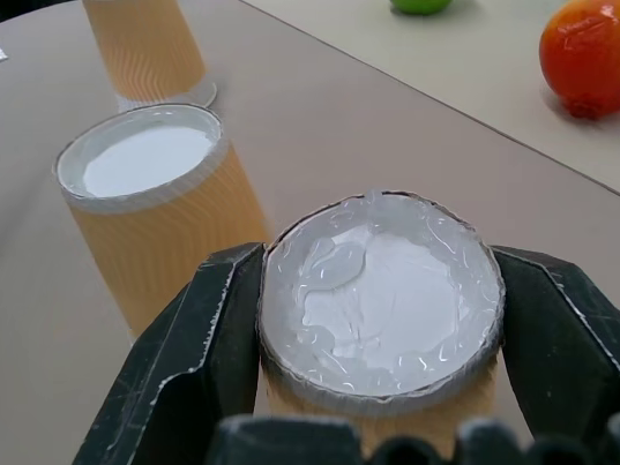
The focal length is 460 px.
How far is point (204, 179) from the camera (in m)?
0.149
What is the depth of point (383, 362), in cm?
8.3
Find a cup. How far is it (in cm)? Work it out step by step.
Location: (149, 52)
Edge pixels: (102, 55), (187, 26)
Size in pixels = √((187 − 102)² + (55 − 26)²) = 90 px
Real size ≈ 5.9 cm
Depth = focal length × real size ÷ size in pixels = 460 × 5.9 ÷ 90 = 30.2 cm
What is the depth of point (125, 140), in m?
0.161
